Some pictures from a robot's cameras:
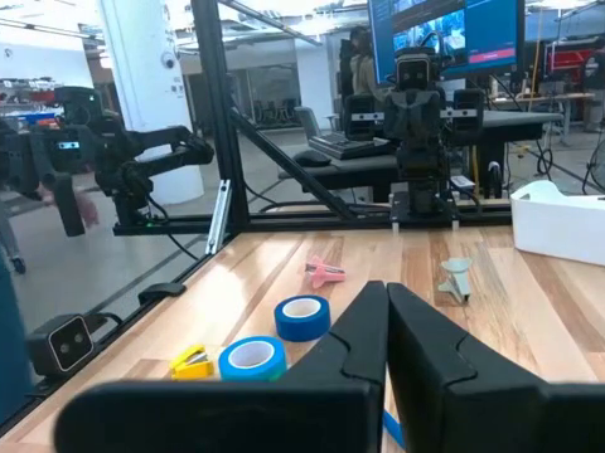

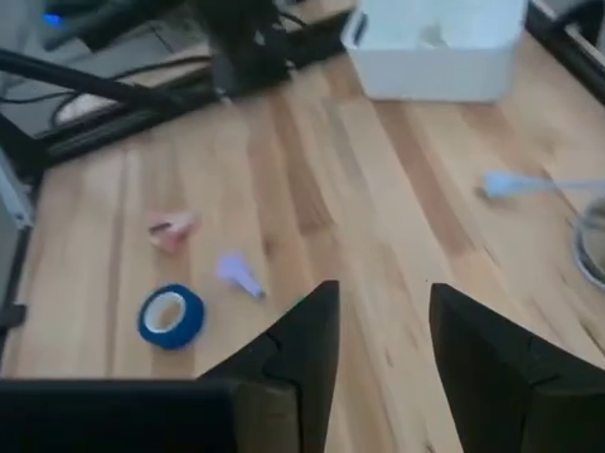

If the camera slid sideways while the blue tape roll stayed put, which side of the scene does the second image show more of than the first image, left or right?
right
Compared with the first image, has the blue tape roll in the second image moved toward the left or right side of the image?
left
